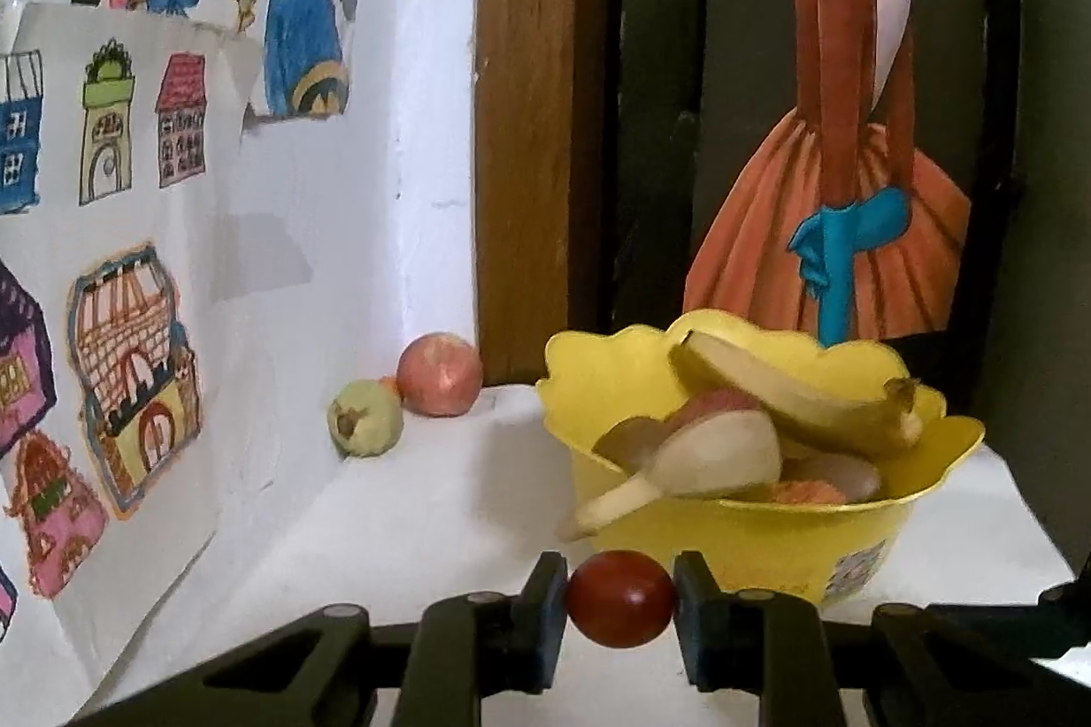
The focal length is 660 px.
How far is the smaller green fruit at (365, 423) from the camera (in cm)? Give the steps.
True size ≈ 5.4 cm
Endpoints: (365, 379), (365, 457)
Size in pixels = 457 - 379 = 78 px
Distance from the camera = focal length × true size / size in pixels = 660 × 5.4 / 78 = 45.7 cm
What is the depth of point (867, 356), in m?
0.371
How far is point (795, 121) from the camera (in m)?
0.772
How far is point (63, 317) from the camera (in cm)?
18.0
